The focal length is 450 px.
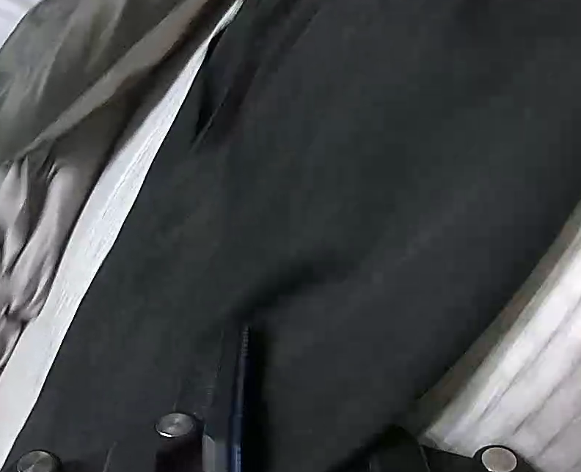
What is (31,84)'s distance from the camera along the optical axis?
562 mm

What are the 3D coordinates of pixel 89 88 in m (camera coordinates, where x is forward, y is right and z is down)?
(0.570, -0.283, -0.209)

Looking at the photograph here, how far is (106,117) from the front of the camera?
721 millimetres

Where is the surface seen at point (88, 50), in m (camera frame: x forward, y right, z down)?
(0.506, -0.259, -0.240)

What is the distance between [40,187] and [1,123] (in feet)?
0.472

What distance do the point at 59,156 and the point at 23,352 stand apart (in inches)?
14.50

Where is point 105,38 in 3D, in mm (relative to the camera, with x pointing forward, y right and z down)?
(493, -230, -248)

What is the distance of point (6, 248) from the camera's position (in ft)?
2.433

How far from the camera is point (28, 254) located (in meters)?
0.737

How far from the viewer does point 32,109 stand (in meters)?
0.590

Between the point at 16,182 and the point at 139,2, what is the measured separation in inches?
17.31

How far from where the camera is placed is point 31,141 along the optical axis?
0.659 m

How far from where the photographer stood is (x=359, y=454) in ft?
0.283

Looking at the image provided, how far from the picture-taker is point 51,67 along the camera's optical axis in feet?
1.720

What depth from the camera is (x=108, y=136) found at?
738mm
